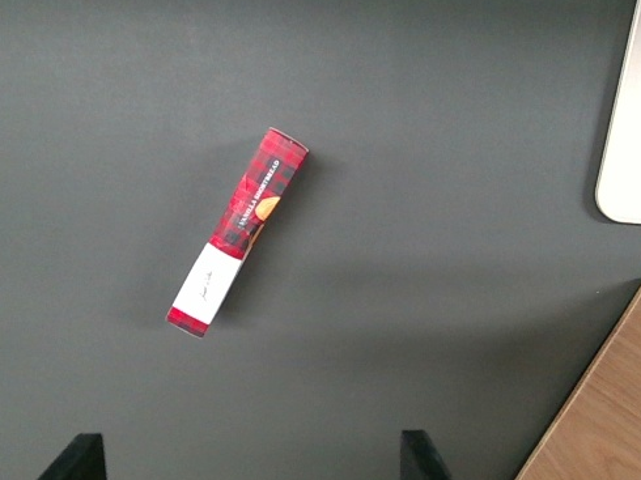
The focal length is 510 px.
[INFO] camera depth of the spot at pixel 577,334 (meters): 0.598
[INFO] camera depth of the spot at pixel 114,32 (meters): 0.497
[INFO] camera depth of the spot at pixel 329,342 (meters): 0.578
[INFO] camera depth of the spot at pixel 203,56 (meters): 0.508
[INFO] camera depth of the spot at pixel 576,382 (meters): 0.610
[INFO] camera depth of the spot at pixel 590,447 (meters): 0.548
